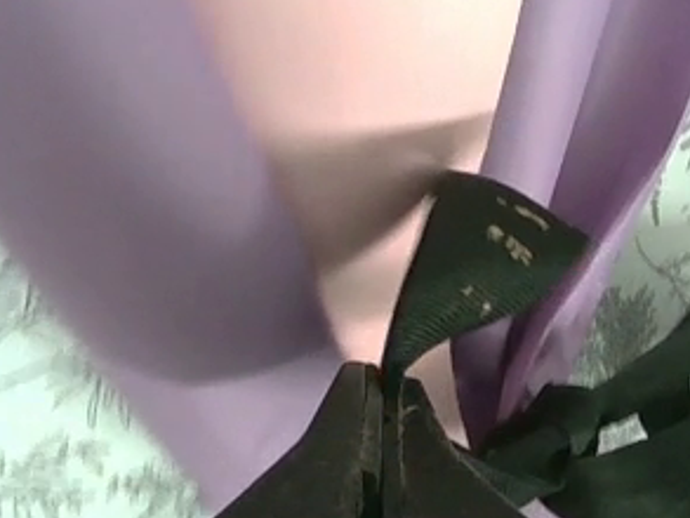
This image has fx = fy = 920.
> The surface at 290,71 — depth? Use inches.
7.2
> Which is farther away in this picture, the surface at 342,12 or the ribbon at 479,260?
surface at 342,12
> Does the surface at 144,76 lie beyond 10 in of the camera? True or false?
False
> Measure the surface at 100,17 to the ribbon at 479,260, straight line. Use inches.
3.0
